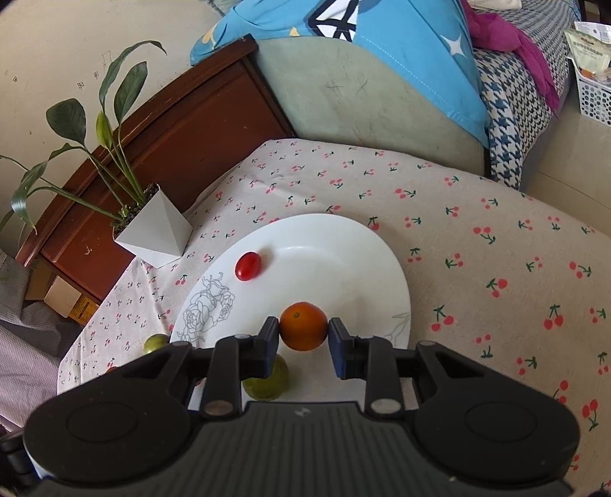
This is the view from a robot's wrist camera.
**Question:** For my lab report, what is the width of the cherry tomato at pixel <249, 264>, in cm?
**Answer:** Approx. 2.2 centimeters

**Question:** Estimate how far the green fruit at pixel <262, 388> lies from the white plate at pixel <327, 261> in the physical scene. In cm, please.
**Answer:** Approx. 10.7 centimeters

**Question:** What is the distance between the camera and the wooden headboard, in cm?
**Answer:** Approx. 38.1 centimeters

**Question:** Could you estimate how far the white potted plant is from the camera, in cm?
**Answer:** Approx. 31.0 centimeters

